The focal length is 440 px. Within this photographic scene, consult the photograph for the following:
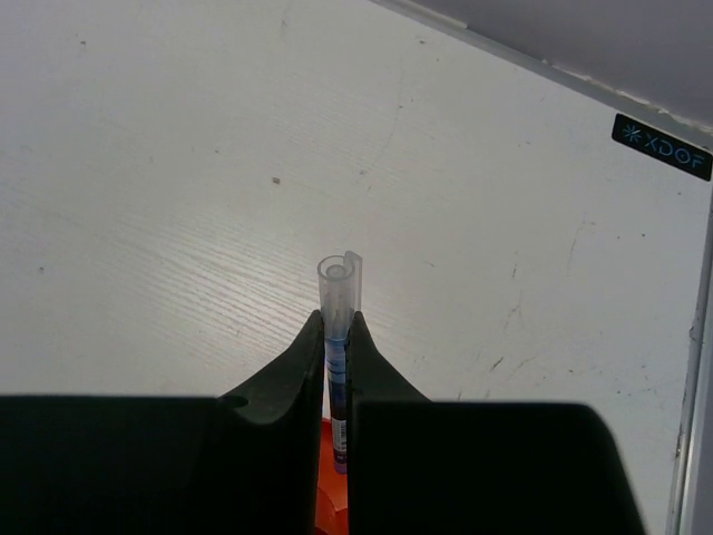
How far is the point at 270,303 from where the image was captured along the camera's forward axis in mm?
338

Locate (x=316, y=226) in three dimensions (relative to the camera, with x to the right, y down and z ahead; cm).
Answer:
(-3.3, -3.9, 35.9)

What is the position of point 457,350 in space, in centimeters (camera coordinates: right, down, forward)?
(8.0, 6.1, 34.9)

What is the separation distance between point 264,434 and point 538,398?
351mm

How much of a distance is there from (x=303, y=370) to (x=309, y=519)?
0.096 ft

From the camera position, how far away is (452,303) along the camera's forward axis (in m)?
0.36

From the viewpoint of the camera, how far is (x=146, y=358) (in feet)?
1.03

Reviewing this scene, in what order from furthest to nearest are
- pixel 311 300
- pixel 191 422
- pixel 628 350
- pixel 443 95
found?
pixel 443 95 → pixel 628 350 → pixel 311 300 → pixel 191 422

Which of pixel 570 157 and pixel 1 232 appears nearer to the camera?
pixel 1 232

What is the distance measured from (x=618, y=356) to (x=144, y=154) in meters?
0.43

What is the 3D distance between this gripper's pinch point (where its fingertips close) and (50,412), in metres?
0.12

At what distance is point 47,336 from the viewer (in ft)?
1.01

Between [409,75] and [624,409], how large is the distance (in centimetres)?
34.9

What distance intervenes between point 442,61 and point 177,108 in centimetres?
25.0

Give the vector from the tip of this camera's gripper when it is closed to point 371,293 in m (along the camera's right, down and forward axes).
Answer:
(0.018, -0.001, 0.201)

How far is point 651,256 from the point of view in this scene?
0.40 meters

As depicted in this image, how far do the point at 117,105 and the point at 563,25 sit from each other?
0.42 meters

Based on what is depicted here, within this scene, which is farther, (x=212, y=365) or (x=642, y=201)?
(x=642, y=201)

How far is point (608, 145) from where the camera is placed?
1.388 ft

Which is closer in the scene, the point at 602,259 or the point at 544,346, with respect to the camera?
the point at 544,346

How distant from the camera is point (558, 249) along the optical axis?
1.265ft

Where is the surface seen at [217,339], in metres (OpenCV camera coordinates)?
(-0.104, 0.049, 0.325)

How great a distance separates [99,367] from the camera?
0.31 meters

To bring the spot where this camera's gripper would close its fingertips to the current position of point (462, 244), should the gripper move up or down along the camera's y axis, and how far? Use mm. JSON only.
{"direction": "up", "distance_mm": 42}

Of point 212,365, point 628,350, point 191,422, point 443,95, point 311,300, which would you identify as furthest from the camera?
point 443,95

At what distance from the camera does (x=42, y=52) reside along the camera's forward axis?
1.194ft

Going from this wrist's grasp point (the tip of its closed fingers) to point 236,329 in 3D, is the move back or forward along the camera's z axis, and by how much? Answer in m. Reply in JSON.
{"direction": "forward", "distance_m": 0.180}
